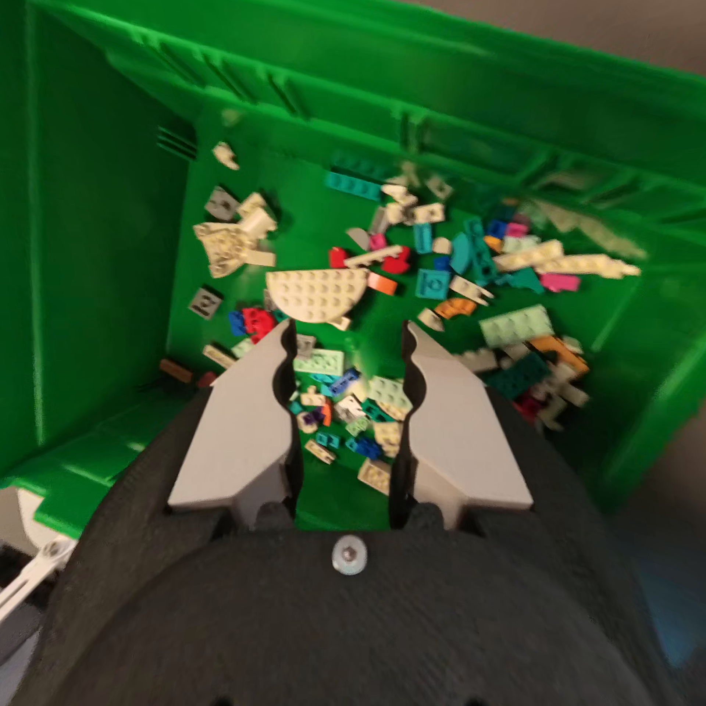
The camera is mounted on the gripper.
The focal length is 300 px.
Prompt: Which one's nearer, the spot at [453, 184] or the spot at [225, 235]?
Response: The spot at [453, 184].

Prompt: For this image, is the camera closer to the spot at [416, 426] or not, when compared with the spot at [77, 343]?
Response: Yes.

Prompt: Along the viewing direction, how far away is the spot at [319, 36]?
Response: 7.5 centimeters.

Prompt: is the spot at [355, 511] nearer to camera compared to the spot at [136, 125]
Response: No.

